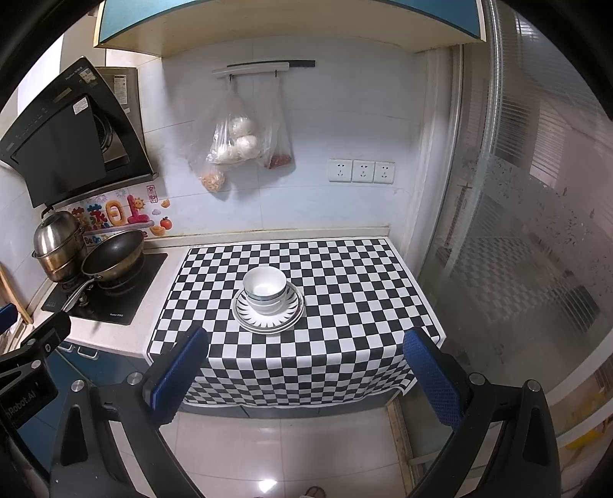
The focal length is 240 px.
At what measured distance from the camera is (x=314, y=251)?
2.940 ft

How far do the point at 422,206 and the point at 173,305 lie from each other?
35.44 inches

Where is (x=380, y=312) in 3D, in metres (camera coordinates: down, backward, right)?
(0.153, -0.656, 0.220)

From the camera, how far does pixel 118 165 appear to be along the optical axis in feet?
2.006

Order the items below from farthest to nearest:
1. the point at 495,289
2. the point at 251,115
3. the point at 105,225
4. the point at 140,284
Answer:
the point at 105,225, the point at 140,284, the point at 251,115, the point at 495,289

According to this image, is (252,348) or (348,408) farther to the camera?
(348,408)

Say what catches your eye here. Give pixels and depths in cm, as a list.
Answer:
- black-and-white checkered cloth (330, 299): 70.0 cm

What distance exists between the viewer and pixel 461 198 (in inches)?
23.95

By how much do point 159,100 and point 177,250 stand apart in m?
0.615

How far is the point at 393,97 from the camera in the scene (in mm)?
636

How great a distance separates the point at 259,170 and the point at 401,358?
756 mm

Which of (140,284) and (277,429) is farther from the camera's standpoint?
(277,429)

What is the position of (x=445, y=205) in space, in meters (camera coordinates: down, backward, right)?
(-0.185, -0.691, 0.477)

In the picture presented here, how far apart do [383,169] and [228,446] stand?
4.679ft

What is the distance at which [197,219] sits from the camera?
887mm

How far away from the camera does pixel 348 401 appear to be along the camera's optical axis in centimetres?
72.7

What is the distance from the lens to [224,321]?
625 mm

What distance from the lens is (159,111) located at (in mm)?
595
